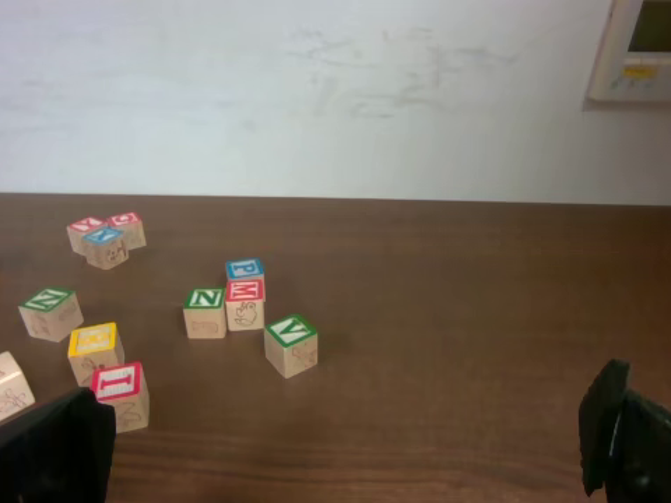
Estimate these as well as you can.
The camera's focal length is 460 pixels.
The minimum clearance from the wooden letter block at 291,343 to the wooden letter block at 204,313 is 4.3 centimeters.
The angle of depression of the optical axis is 29°.
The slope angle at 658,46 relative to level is 88°.
